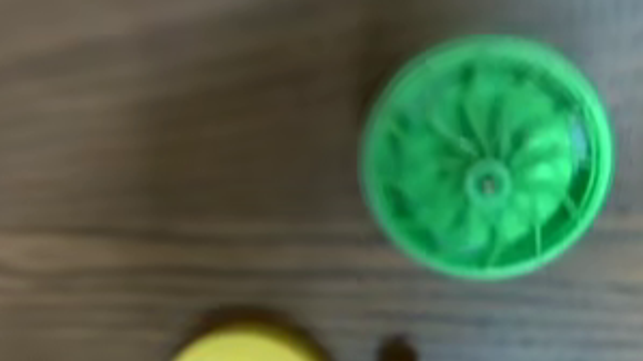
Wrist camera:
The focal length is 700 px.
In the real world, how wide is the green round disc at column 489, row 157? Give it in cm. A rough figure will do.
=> 5 cm
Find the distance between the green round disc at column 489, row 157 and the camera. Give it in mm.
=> 141 mm
